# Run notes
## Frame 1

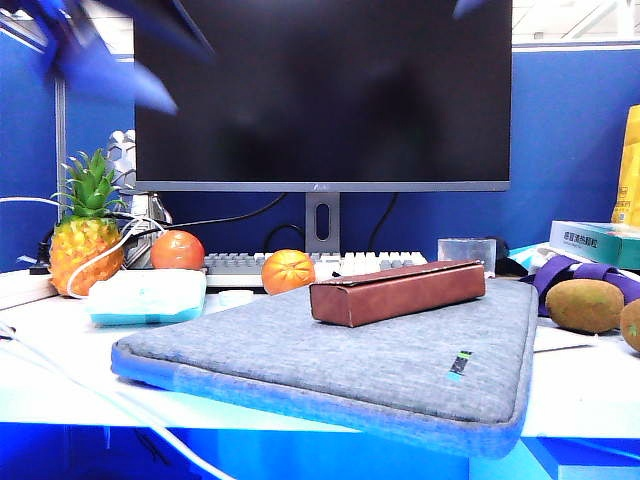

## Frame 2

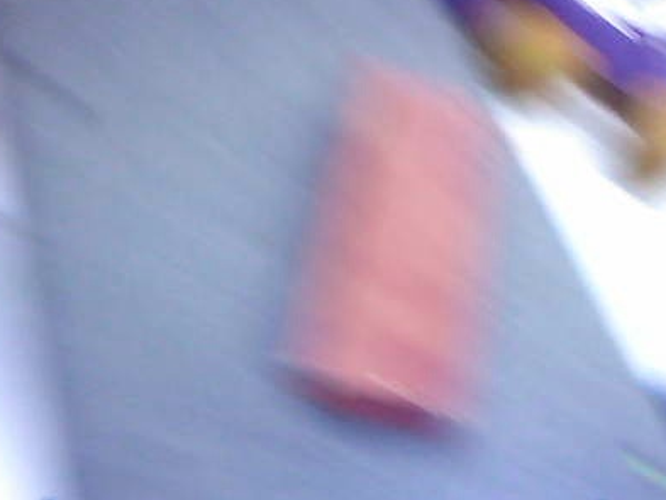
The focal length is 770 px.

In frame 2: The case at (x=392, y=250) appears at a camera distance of 33.3 centimeters.
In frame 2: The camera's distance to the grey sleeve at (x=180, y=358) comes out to 33.2 centimeters.
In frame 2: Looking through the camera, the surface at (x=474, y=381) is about 34.7 centimeters away.
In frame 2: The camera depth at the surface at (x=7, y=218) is 38.0 centimeters.
